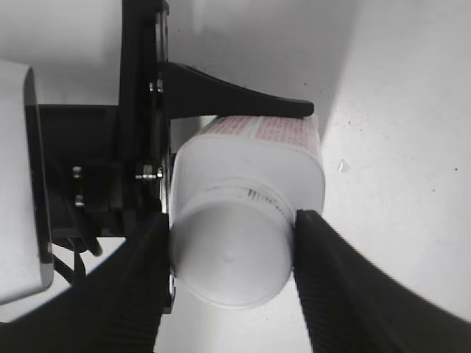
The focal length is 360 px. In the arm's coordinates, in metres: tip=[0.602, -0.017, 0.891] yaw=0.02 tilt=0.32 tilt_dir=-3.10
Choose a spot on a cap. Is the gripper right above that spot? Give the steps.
Cap: pixel (229, 254)
Where the gripper would land: (233, 238)
Error right in the image ≈ 0.002 m
Error up in the image ≈ 0.005 m (measured in the arm's xy plane; from this camera angle, the point appears below the landing spot)
Image right, in the arm's axes = (cos(yaw), sin(yaw)) = (cos(0.02), sin(0.02)) = (1.000, 0.020)
Image up, in the arm's axes = (-sin(yaw), cos(yaw)) = (-0.020, 1.000)
Move = error right × image right + error up × image up = 0.002 × (1.000, 0.020) + 0.005 × (-0.020, 1.000) = (0.002, 0.005) m
Target = tip + move = (0.602, -0.017) + (0.002, 0.005) = (0.604, -0.012) m
Distance to move = √(0.002² + 0.005²) = 0.005 m
Lined up (within 0.02 m)? 0.005 < 0.02, so yes
